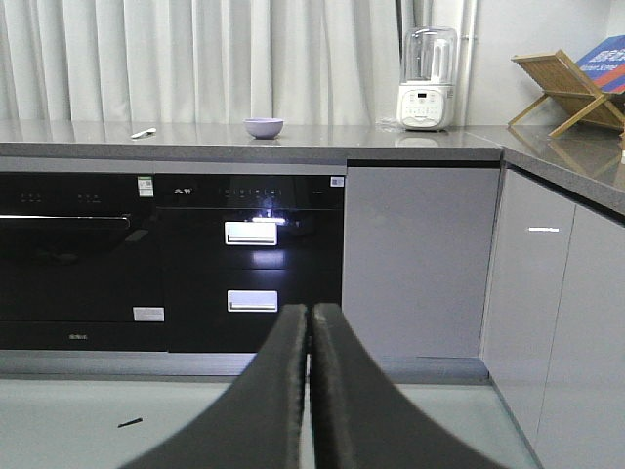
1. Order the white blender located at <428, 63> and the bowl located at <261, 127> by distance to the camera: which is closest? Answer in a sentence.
Between the white blender located at <428, 63> and the bowl located at <261, 127>, the one that comes first in depth is the bowl.
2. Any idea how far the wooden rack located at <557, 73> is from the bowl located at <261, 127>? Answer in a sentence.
The actual distance between the wooden rack located at <557, 73> and the bowl located at <261, 127> is close to 99.4 centimeters.
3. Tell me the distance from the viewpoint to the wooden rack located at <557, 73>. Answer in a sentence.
Measured from the camera, the wooden rack located at <557, 73> is 162.5 centimeters away.
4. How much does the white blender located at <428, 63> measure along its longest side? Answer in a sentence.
The longest measurement of the white blender located at <428, 63> is around 37.2 centimeters.
